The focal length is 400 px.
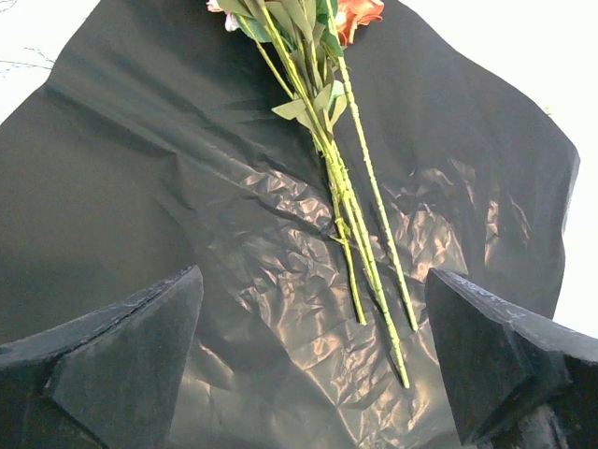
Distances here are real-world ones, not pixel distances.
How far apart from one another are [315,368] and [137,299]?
25.0 centimetres

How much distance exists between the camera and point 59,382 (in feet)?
0.230

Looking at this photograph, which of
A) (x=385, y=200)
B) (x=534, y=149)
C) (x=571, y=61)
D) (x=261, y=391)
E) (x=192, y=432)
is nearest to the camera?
(x=192, y=432)

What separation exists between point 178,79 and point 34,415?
29.5 centimetres

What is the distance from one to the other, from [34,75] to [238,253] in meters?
0.185

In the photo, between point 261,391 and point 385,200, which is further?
point 385,200

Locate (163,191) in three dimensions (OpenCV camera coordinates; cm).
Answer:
(-10.0, -2.4, 30.3)

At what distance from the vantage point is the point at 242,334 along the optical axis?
1.026ft

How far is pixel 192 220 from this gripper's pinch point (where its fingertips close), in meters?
0.183

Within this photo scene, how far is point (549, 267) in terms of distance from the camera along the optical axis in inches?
18.54

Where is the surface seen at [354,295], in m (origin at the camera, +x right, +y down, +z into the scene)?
(0.050, 0.063, 0.356)

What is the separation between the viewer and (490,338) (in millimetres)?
92

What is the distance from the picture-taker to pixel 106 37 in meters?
0.301

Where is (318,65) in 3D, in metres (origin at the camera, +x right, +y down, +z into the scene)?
(0.016, -0.127, 0.321)

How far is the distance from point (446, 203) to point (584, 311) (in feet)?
0.890

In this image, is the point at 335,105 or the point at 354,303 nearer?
the point at 335,105

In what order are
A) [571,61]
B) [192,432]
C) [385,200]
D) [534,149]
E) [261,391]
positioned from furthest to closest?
[571,61] → [534,149] → [385,200] → [261,391] → [192,432]

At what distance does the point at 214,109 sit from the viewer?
326 mm

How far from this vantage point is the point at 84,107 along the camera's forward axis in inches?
11.35

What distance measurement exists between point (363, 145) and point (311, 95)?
0.216ft

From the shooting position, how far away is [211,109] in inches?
12.80

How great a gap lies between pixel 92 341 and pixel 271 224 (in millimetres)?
254

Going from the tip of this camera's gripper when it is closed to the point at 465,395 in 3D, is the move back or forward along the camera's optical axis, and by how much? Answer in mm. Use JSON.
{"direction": "back", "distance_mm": 42}

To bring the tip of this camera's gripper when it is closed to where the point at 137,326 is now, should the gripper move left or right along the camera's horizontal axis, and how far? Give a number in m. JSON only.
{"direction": "left", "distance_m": 0.045}

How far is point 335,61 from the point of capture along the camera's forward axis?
34.2cm

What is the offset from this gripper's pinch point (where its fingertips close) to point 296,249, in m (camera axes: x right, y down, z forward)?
(-0.007, 0.001, 0.191)
